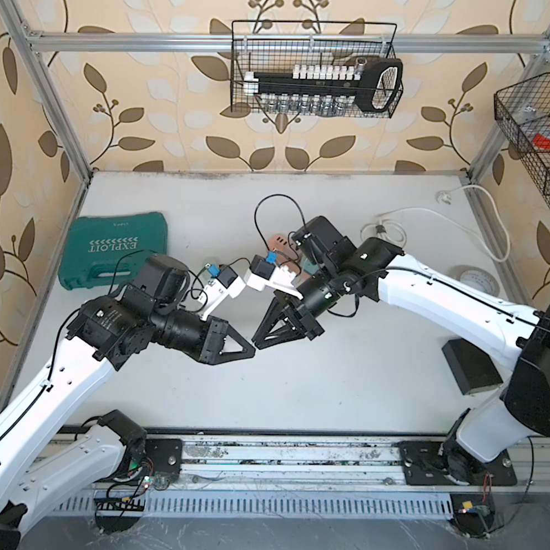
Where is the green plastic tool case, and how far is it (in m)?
(94, 252), 0.995 m
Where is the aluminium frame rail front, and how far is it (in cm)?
(207, 477), 73.7 cm
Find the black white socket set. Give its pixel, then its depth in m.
(372, 84), 0.855 m
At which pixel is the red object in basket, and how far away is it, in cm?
(541, 141), 81.7 cm
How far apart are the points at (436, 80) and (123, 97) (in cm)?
80.0
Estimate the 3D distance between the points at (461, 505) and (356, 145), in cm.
85.5
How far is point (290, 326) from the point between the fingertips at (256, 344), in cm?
6.5
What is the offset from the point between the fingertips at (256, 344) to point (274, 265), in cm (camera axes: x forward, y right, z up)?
-2.4, 2.8, 13.1
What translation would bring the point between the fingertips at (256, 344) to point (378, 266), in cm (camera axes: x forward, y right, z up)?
-9.4, 16.9, 13.8
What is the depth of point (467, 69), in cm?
100.4
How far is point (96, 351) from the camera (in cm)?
47.5
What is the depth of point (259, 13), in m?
0.903
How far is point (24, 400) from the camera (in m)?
0.442
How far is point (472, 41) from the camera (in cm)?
92.6
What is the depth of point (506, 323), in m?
0.462
